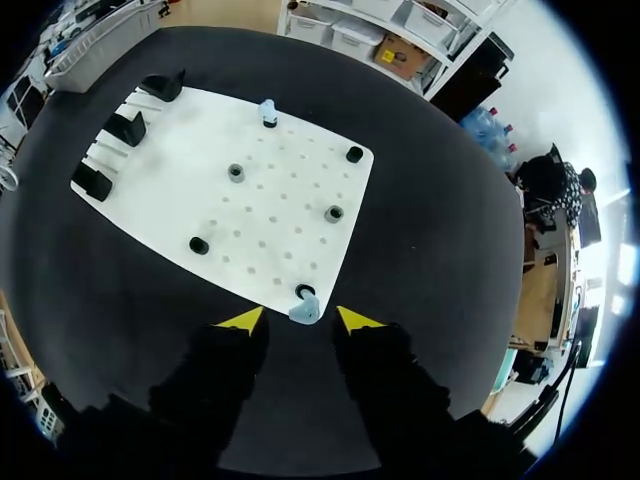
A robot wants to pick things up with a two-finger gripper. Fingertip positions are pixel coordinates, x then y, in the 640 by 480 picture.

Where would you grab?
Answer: [[275, 289], [326, 311]]

